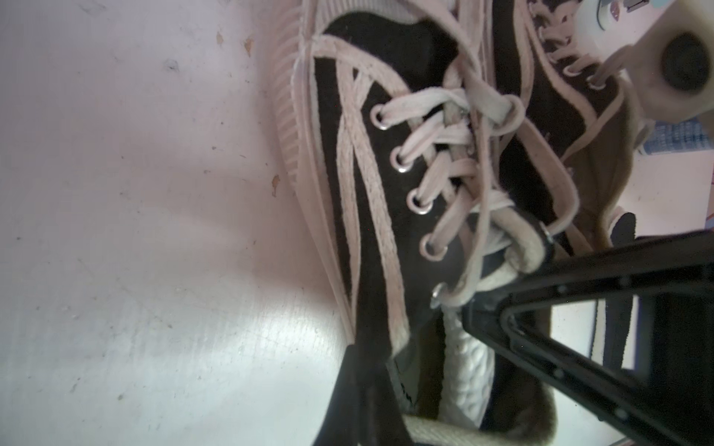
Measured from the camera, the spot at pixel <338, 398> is 0.069 m away.
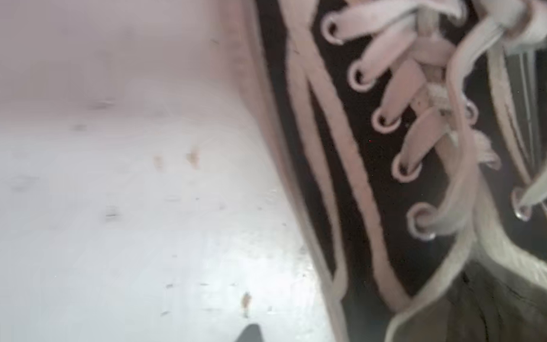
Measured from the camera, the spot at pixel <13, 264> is 0.164 m away.
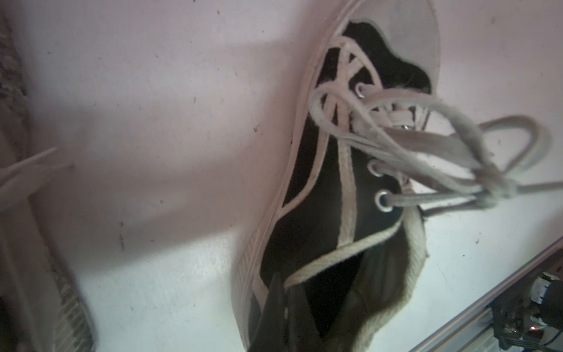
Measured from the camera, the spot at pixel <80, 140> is 0.112 m away.
